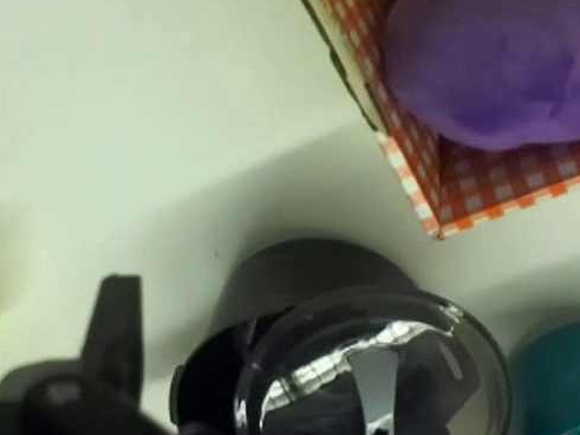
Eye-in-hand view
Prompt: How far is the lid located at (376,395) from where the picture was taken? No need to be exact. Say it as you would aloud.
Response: three hundred forty-five millimetres

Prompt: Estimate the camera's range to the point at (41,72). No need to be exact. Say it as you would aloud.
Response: four hundred two millimetres

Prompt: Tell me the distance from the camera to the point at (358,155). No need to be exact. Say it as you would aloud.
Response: four hundred four millimetres

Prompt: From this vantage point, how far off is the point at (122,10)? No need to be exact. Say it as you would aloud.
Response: three hundred eighty-four millimetres

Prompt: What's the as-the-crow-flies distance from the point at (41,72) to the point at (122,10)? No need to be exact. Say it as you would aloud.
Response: fifty-two millimetres

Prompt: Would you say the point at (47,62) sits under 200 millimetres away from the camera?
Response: no

